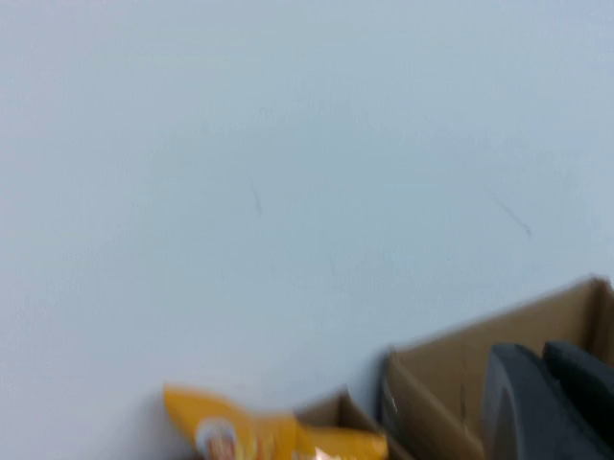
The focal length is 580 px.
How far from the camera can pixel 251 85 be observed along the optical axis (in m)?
0.36

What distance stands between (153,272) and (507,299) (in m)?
0.34

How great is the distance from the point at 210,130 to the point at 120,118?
0.05m

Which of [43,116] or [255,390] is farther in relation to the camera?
[255,390]

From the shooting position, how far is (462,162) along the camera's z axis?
0.46 m

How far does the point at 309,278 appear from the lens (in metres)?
0.43

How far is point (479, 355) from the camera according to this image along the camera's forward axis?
553 millimetres

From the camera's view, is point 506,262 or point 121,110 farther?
point 506,262

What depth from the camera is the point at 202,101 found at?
1.134ft

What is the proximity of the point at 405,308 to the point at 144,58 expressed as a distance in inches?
11.33

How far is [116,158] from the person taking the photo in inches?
13.14

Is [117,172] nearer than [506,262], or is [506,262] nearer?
[117,172]

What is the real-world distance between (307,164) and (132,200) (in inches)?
4.63

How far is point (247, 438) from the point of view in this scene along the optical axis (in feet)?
1.29

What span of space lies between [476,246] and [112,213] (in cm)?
30.8

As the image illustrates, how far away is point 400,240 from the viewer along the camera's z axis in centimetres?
45.8

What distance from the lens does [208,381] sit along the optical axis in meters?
0.42

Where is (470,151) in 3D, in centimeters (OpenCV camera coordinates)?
(13.2, -6.8, 46.1)

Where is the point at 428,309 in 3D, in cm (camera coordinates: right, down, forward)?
(10.8, 6.2, 50.3)

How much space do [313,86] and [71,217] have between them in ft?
0.56

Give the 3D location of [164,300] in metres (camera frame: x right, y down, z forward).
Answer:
(-0.091, 0.041, 0.379)
